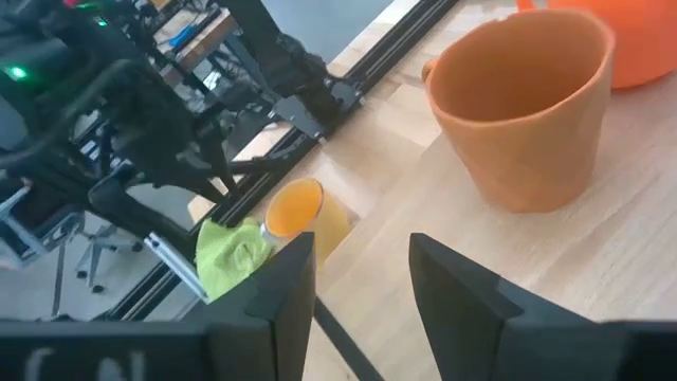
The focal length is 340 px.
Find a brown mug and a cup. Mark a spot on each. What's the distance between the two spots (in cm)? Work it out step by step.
Brown mug: pixel (518, 80), depth ≈ 21.8 cm
Cup: pixel (304, 210), depth ≈ 43.8 cm
Gap across the image ≈ 18.5 cm
Depth gap = 43.8 − 21.8 = 22.0 cm
Straight-line distance = √(gap across the image² + depth gap²) = √(18.5² + 22.0²) = 28.7 cm
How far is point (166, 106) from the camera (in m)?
0.318
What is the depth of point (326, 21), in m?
3.166
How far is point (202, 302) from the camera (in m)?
0.553
